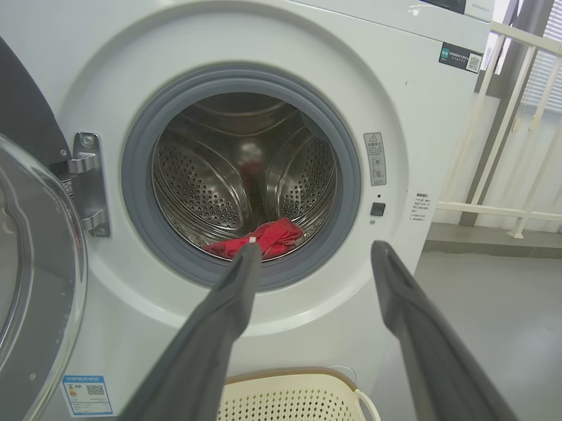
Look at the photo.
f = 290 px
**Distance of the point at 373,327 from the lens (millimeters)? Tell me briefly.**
The point at 373,327 sits 515mm from the camera.

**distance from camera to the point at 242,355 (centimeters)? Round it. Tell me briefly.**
The distance between the lens and the point at 242,355 is 50cm.

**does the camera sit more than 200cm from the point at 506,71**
No.

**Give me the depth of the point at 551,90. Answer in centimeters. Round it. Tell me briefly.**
The point at 551,90 lies at roughly 122cm from the camera.

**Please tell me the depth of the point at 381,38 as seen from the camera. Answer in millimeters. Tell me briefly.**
The camera sees the point at 381,38 at a depth of 335mm.

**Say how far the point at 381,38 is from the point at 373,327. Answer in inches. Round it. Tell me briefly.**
Straight-line distance, the point at 381,38 to the point at 373,327: 18in.

